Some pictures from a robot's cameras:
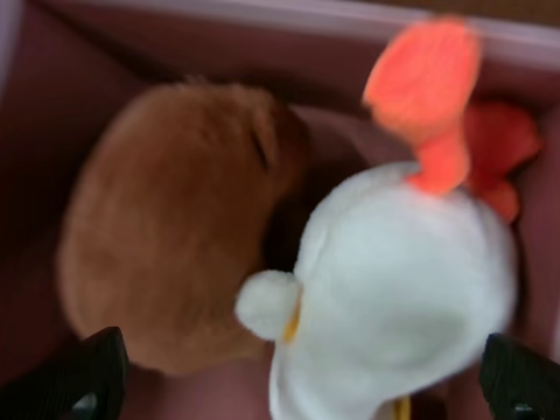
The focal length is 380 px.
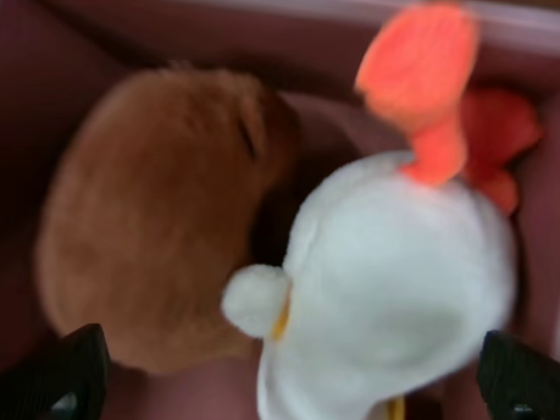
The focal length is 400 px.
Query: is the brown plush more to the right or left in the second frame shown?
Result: left
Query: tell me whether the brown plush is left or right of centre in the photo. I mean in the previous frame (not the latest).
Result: left
